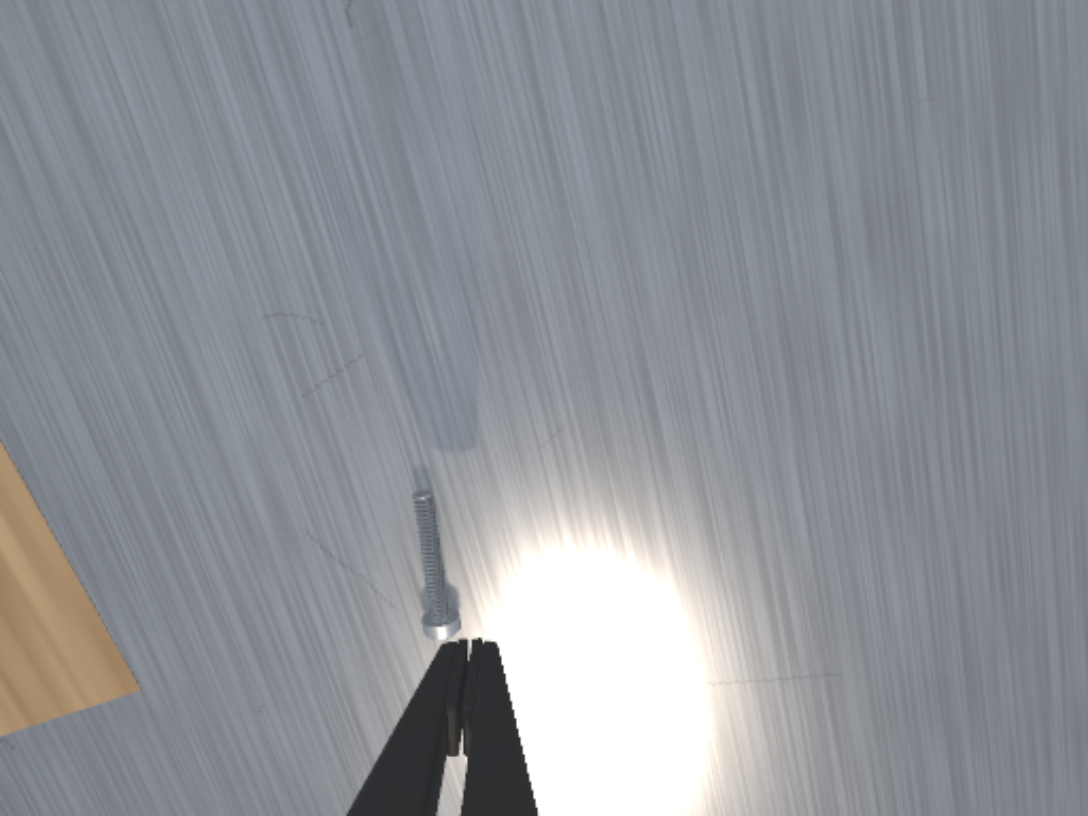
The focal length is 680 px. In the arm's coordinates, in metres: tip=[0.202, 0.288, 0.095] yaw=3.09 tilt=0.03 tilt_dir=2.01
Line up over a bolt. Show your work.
Bolt: at (434, 572)
Spot straight below the gripper: (482, 559)
Error right in the picture ~ -0.009 m
Error up in the picture ~ 0.000 m
Picture right, in the arm's axes = (cos(yaw), sin(yaw)) = (cos(3.09), sin(3.09)) = (-0.999, 0.052)
Picture up, in the arm's axes = (-sin(yaw), cos(yaw)) = (-0.052, -0.999)
Move = error right * picture right + error up * picture up = -0.009 * (-0.999, 0.052) + 0.000 * (-0.052, -0.999) = (0.009, 0.000) m
Target = tip + move = (0.202, 0.288) + (0.009, 0.000) = (0.211, 0.288) m
Distance to move = sqrt(0.009**2 + 0.000**2) = 0.009 m
Lined up before moving (within 0.02 m)? 0.009 < 0.02, so yes
